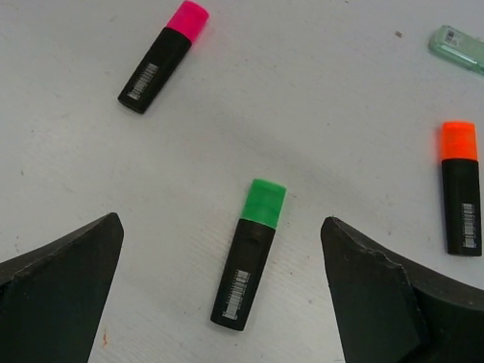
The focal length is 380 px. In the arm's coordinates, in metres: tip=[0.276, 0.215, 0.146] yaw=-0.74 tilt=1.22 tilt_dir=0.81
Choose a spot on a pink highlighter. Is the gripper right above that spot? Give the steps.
Pink highlighter: pixel (175, 39)
Spot straight below the gripper: (221, 265)
Gap right in the picture: about -0.040 m
Gap up in the picture: about 0.176 m
Picture right, in the arm's axes = (cos(yaw), sin(yaw)) = (cos(-0.74), sin(-0.74)) = (0.738, -0.674)
Picture up, in the arm's axes = (-sin(yaw), cos(yaw)) = (0.674, 0.738)
Move = gap right * picture right + gap up * picture up = -0.040 * (0.738, -0.674) + 0.176 * (0.674, 0.738) = (0.089, 0.157) m
New position = tip + move = (0.276, 0.215) + (0.089, 0.157) = (0.365, 0.372) m
Distance to move = sqrt(0.089^2 + 0.157^2) = 0.180 m
Lined up (within 0.02 m)? 0.180 >= 0.02, so no
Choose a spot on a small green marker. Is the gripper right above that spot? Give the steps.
Small green marker: pixel (252, 241)
Spot straight below the gripper: (221, 265)
Gap right in the picture: about 0.022 m
Gap up in the picture: about 0.015 m
Picture right, in the arm's axes = (cos(yaw), sin(yaw)) = (cos(-0.74), sin(-0.74)) = (0.738, -0.674)
Picture up, in the arm's axes = (-sin(yaw), cos(yaw)) = (0.674, 0.738)
Move = gap right * picture right + gap up * picture up = 0.022 * (0.738, -0.674) + 0.015 * (0.674, 0.738) = (0.026, -0.004) m
New position = tip + move = (0.276, 0.215) + (0.026, -0.004) = (0.302, 0.211) m
Distance to move = sqrt(0.026^2 + (-0.004)^2) = 0.026 m
Lined up (within 0.02 m)? 0.026 >= 0.02, so no
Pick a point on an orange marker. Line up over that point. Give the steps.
Orange marker: pixel (459, 145)
Spot straight below the gripper: (221, 265)
Gap right in the picture: about 0.183 m
Gap up in the picture: about 0.090 m
Picture right, in the arm's axes = (cos(yaw), sin(yaw)) = (cos(-0.74), sin(-0.74)) = (0.738, -0.674)
Picture up, in the arm's axes = (-sin(yaw), cos(yaw)) = (0.674, 0.738)
Move = gap right * picture right + gap up * picture up = 0.183 * (0.738, -0.674) + 0.090 * (0.674, 0.738) = (0.196, -0.057) m
New position = tip + move = (0.276, 0.215) + (0.196, -0.057) = (0.472, 0.158) m
Distance to move = sqrt(0.196^2 + (-0.057)^2) = 0.204 m
Lined up to begin with (within 0.02 m)? 0.204 >= 0.02, so no
